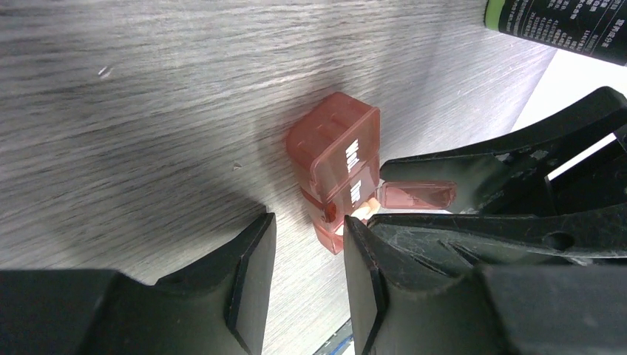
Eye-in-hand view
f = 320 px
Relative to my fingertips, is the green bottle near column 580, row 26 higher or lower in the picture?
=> Higher.
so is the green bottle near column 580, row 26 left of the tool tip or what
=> No.
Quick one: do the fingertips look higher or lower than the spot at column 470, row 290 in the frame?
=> Higher.
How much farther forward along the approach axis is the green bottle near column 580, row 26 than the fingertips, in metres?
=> 0.098 metres.
